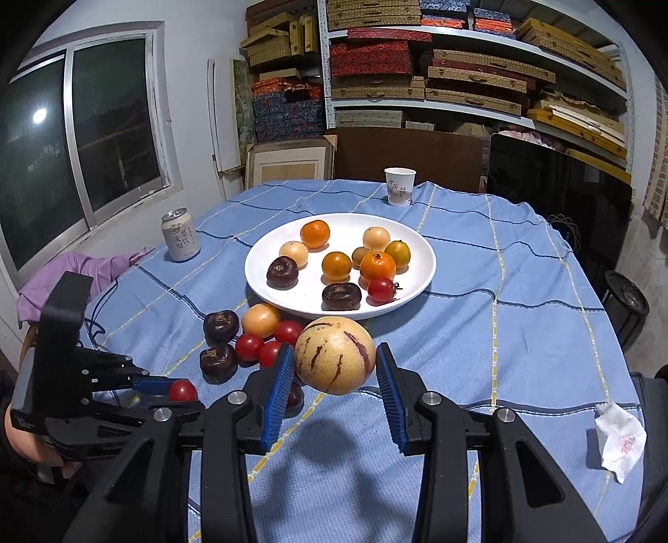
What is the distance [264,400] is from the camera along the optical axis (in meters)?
0.077

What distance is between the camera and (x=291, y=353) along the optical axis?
0.117m

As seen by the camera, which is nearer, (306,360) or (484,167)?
(306,360)

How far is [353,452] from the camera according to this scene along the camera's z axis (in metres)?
0.168

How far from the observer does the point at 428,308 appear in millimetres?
294

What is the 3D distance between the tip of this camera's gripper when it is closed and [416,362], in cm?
13.2

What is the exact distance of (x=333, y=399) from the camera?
0.210 m

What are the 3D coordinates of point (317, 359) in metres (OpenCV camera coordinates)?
(-0.008, 0.033, 0.109)

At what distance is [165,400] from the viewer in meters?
0.180

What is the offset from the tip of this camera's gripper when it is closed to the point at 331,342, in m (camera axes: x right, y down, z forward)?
(-0.003, -0.011, -0.018)

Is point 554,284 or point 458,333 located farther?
point 554,284

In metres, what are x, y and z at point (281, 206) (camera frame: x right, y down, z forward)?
(-0.135, -0.194, 0.608)

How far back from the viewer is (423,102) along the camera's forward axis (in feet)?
3.425

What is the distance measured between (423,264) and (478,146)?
46.27 inches

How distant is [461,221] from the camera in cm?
49.9

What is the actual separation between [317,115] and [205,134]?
718 millimetres

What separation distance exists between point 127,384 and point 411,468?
24.8 cm

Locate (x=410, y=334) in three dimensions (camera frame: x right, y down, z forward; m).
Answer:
(0.079, 0.053, 0.263)

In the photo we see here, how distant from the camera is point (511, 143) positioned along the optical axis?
34.96 inches

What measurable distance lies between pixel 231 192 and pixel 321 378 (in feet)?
5.878

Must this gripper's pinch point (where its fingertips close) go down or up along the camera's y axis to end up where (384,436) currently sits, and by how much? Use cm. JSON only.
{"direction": "down", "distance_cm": 8.3}

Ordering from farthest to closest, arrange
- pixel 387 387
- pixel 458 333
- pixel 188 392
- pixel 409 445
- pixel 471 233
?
pixel 471 233 > pixel 458 333 > pixel 188 392 > pixel 387 387 > pixel 409 445

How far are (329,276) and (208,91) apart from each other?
1628 millimetres

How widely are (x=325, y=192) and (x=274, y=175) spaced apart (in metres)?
1.021

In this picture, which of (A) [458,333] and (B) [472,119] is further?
(B) [472,119]

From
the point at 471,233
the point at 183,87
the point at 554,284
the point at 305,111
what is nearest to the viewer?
the point at 554,284

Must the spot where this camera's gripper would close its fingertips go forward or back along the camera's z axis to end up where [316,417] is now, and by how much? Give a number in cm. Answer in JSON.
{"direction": "forward", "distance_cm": 6.6}
